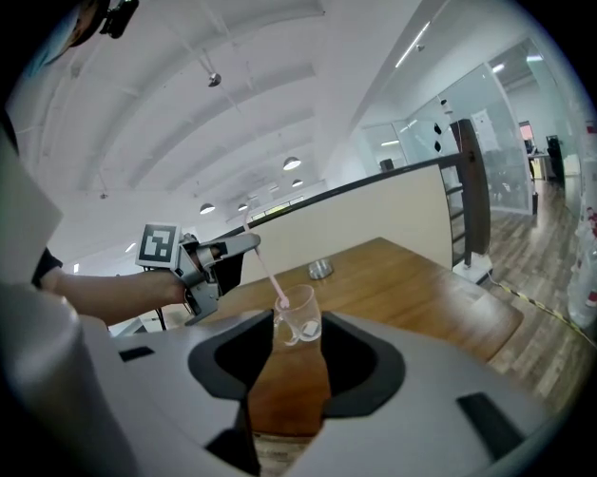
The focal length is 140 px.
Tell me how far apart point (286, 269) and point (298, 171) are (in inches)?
235.64

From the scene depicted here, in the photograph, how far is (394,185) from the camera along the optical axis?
601 mm

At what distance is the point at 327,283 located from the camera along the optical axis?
0.45 metres

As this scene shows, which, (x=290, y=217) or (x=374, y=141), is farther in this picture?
(x=374, y=141)

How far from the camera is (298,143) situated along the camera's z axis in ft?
14.87

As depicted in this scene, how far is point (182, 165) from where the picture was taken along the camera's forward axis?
3.17 m

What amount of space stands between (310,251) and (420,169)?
2.383ft

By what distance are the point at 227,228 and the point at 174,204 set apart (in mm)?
2417

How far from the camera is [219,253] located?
0.660 ft

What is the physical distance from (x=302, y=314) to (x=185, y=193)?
6163 millimetres

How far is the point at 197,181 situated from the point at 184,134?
2.11 meters

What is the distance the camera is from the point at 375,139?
2.89 m

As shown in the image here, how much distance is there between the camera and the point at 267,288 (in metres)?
0.58

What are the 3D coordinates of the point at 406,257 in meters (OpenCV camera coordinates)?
(0.341, 0.061, 0.390)

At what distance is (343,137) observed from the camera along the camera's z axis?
2835 mm

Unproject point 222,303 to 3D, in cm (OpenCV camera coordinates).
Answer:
(-35.1, 30.2, 58.6)

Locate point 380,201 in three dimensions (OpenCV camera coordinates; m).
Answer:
(0.389, -0.174, 0.617)

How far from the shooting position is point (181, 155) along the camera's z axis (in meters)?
2.81

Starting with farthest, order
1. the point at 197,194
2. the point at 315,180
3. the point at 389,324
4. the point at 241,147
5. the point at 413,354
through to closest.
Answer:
the point at 315,180 → the point at 197,194 → the point at 241,147 → the point at 389,324 → the point at 413,354

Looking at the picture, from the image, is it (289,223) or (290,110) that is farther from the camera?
(290,110)

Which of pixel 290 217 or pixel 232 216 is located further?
pixel 232 216

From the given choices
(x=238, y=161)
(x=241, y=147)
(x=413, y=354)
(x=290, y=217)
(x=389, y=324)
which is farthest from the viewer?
(x=238, y=161)

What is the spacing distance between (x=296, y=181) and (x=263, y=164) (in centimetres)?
163.4
